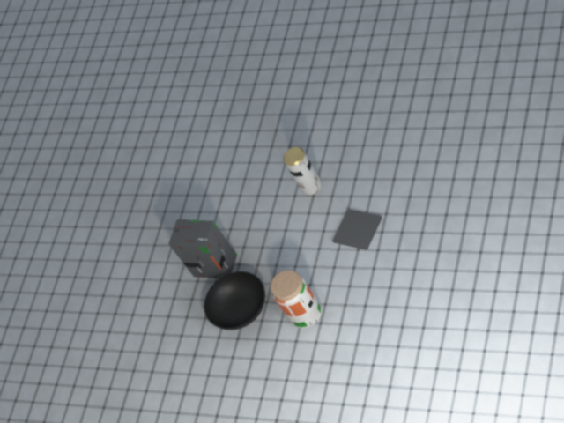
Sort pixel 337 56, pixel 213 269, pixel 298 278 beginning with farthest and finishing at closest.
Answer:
pixel 337 56 > pixel 213 269 > pixel 298 278

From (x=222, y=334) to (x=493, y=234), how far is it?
0.66m

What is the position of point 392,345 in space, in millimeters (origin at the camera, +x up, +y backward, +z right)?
(-293, -3191, 241)

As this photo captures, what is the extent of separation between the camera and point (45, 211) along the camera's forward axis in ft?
12.35

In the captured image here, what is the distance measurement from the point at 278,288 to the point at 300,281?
0.169 ft

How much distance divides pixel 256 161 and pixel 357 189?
0.973ft

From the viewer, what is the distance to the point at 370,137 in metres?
3.53

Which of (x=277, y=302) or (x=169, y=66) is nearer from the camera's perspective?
(x=277, y=302)

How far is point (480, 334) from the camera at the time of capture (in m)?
3.13

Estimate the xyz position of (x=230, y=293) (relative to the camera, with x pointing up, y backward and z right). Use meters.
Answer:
(-0.190, -3.407, -0.120)

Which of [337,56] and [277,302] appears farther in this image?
[337,56]

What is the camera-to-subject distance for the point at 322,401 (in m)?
3.18

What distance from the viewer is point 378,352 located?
125.78 inches

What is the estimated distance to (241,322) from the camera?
3359 millimetres

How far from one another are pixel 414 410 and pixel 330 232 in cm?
52.2

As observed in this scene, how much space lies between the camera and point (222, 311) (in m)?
3.39

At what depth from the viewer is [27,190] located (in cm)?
382.8
